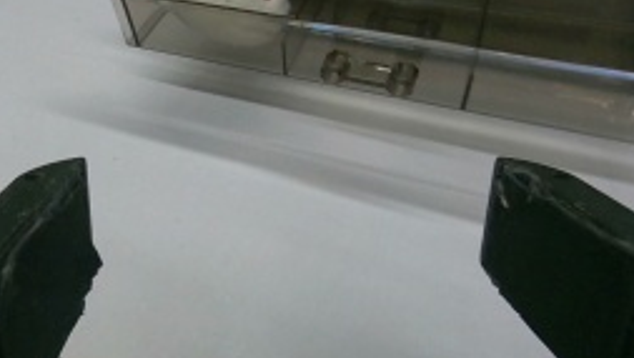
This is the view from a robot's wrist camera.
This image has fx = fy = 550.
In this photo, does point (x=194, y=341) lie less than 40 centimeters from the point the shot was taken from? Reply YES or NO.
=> YES
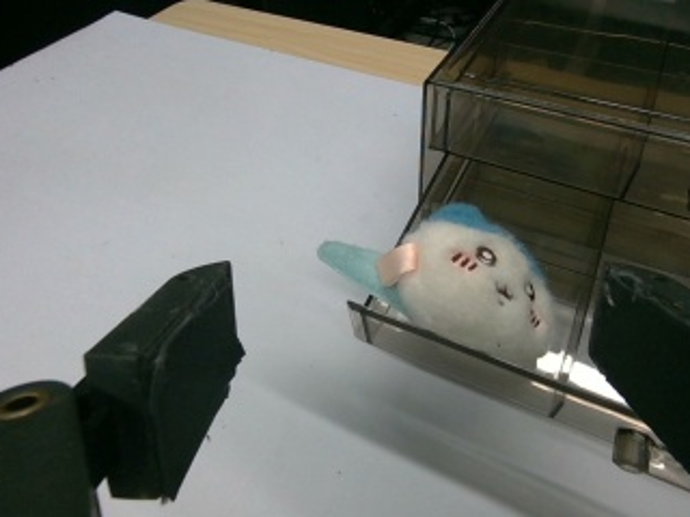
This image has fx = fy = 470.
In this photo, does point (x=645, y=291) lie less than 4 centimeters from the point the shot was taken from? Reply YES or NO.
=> NO
